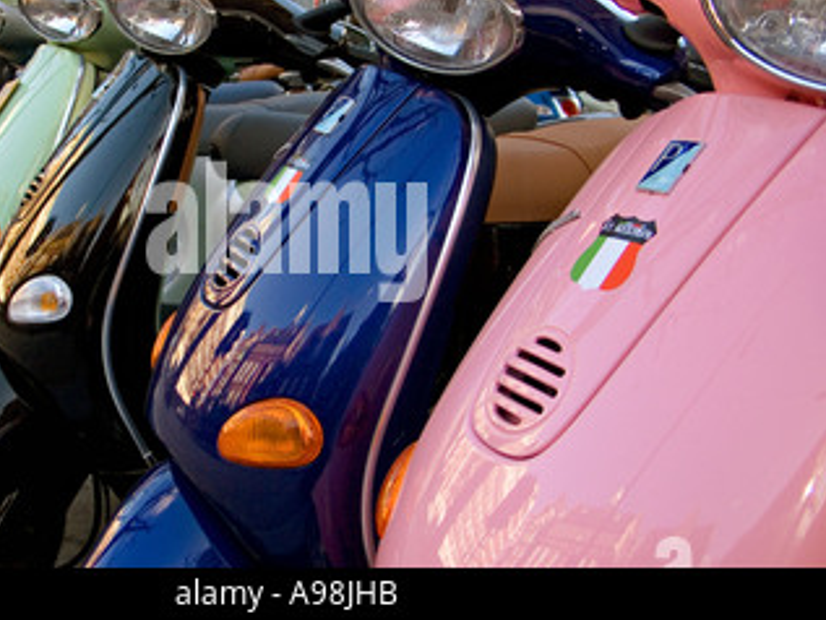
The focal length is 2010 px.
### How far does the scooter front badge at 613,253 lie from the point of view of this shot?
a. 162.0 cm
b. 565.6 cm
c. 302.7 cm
a

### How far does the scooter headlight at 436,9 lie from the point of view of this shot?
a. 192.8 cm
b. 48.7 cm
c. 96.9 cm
a

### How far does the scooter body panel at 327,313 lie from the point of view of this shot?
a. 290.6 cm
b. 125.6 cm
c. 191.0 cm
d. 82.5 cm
c

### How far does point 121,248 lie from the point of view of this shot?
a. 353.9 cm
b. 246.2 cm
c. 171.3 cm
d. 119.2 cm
b

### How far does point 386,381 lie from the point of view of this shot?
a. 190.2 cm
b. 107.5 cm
a

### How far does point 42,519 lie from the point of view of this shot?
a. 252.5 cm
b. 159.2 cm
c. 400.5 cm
a

